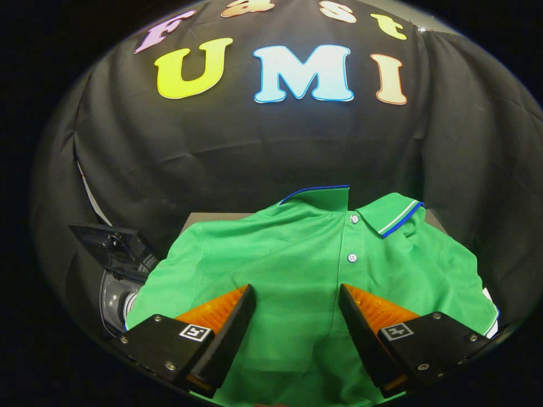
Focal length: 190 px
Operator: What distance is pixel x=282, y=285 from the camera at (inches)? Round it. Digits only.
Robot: 5
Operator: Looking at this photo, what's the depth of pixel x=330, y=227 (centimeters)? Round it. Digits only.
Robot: 18
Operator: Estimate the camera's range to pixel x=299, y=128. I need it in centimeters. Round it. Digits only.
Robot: 62
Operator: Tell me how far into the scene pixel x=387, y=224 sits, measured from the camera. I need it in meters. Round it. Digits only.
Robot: 0.16
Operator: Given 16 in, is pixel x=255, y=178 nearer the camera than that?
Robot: Nope.
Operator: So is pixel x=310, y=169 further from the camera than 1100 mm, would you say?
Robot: Nope.
